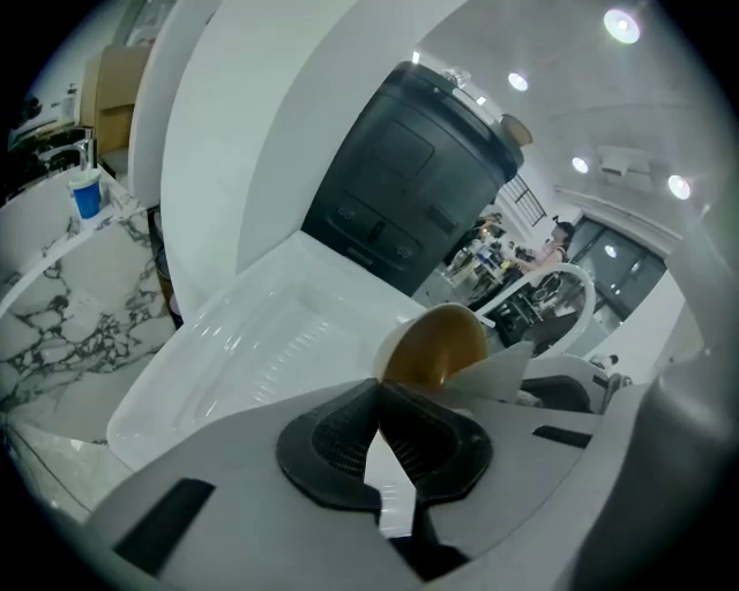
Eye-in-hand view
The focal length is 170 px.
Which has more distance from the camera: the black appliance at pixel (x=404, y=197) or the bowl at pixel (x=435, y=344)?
black appliance
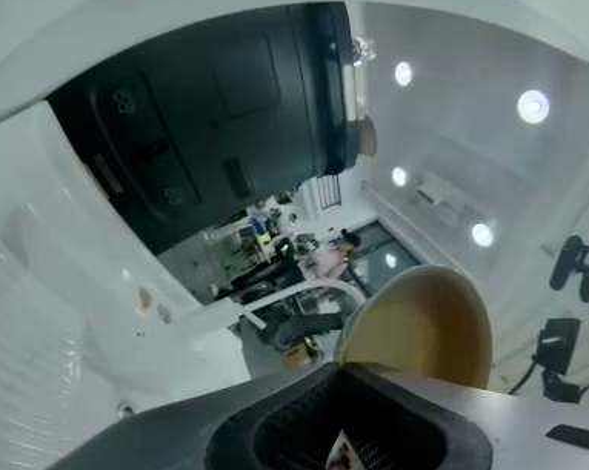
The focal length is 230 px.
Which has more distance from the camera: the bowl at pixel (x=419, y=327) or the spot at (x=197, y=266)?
spot at (x=197, y=266)
